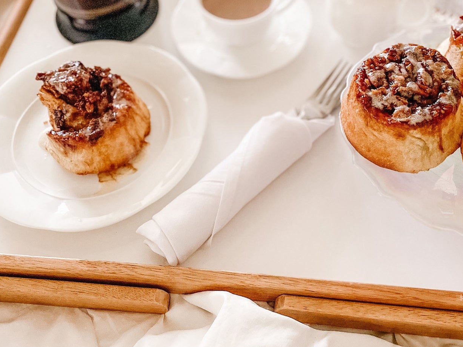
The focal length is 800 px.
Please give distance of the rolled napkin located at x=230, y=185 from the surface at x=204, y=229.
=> 4.2cm
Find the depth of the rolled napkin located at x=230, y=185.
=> 67.4cm
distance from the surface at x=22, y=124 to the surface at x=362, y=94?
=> 31.5cm
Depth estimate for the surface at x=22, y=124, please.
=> 72.3cm
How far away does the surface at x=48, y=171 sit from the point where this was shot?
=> 69.4cm
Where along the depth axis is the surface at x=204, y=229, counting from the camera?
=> 66.0cm
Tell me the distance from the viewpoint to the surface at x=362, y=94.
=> 62.2cm
